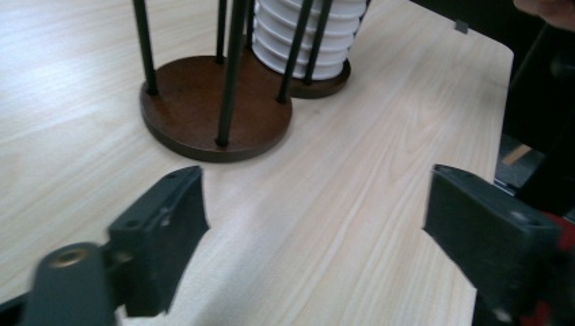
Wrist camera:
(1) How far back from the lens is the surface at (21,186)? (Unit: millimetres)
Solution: 152 millimetres.
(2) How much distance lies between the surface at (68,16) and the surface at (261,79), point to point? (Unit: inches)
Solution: 7.0 inches.
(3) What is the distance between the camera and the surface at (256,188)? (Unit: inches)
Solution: 7.3 inches.
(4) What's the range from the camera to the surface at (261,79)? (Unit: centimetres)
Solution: 23.9 centimetres.
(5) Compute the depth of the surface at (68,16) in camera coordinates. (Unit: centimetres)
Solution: 25.1 centimetres.
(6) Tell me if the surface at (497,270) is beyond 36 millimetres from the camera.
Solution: Yes.
